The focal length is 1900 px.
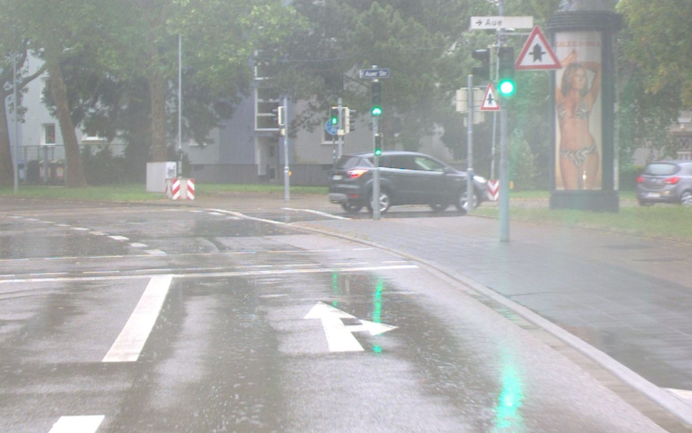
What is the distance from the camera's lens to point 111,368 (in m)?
13.8

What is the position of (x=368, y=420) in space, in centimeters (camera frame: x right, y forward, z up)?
(13, 1105, -117)

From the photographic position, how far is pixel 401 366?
13.8 metres

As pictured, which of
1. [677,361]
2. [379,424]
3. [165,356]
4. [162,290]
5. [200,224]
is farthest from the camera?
[200,224]

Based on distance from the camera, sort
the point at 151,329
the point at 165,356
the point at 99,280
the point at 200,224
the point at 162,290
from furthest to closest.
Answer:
the point at 200,224, the point at 99,280, the point at 162,290, the point at 151,329, the point at 165,356

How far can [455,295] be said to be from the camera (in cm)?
2037

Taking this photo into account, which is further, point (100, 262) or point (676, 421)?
point (100, 262)

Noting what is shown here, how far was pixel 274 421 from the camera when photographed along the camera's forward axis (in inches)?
435

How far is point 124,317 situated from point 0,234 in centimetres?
4253

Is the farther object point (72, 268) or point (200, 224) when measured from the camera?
point (200, 224)

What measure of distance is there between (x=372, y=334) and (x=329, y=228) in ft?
73.5

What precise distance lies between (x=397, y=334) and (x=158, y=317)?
2982 mm

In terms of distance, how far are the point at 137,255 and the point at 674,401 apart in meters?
18.8

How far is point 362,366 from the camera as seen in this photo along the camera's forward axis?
45.6 feet

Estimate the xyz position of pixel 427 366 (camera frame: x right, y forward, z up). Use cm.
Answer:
(59, 1380, -107)

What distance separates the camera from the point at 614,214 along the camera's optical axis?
37.4 metres

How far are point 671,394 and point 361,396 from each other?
196 cm

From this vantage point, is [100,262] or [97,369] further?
[100,262]

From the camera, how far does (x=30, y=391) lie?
12553 mm

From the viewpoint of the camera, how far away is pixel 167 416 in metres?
11.2

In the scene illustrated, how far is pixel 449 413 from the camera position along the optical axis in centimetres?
1131

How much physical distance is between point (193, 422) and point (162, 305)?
883cm

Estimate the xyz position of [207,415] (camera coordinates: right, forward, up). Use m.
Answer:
(-0.82, 11.35, -1.17)
